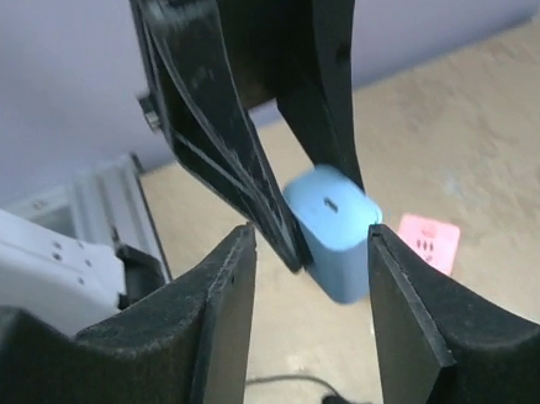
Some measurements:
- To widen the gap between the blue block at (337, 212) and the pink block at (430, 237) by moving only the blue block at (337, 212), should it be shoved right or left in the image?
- Left
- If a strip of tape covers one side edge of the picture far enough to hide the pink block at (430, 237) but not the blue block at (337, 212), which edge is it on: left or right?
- Right
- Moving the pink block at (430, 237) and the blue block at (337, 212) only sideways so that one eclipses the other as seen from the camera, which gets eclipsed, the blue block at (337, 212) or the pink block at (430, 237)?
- The pink block
